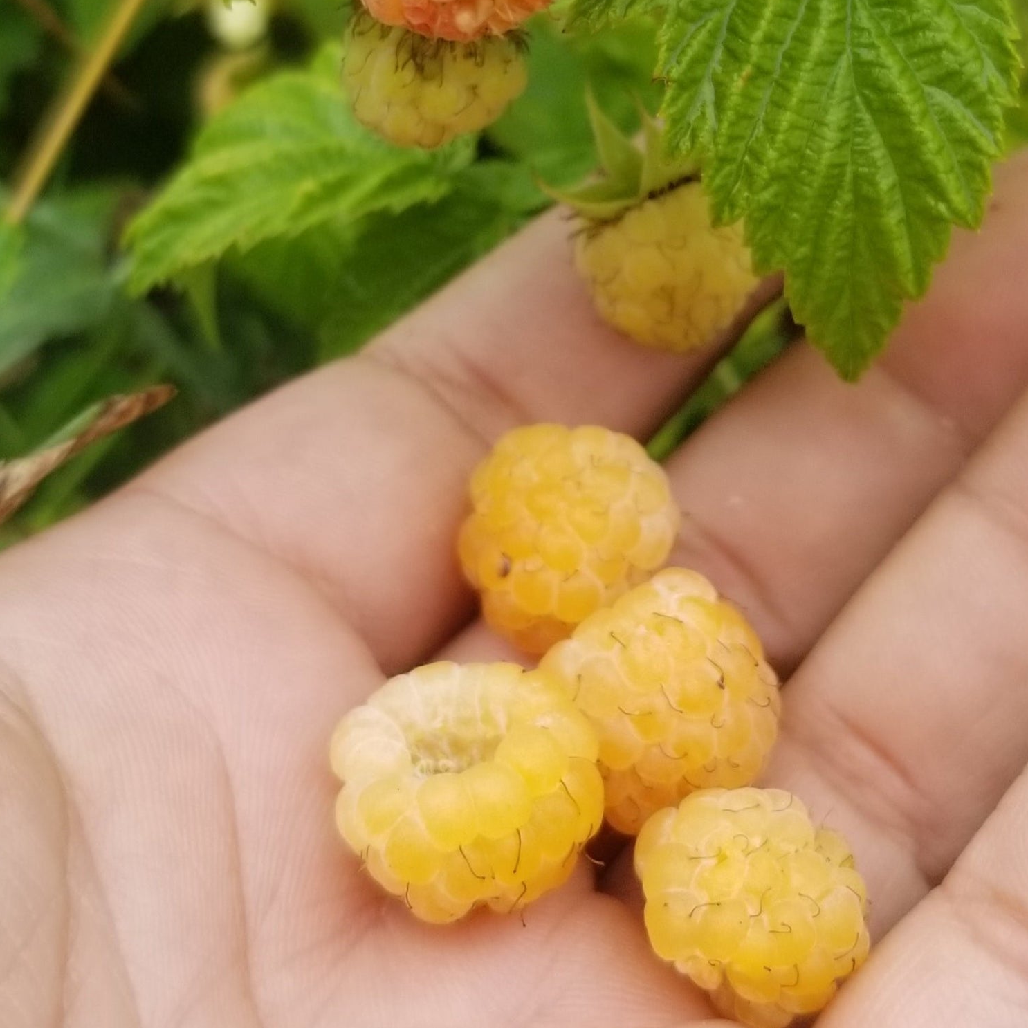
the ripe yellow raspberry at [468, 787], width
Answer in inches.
~0.8 in
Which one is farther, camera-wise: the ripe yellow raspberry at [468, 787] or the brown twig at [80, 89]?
The brown twig
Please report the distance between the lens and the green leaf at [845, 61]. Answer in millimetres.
~172 mm
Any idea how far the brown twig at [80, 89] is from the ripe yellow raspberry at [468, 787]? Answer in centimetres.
~11.2 cm
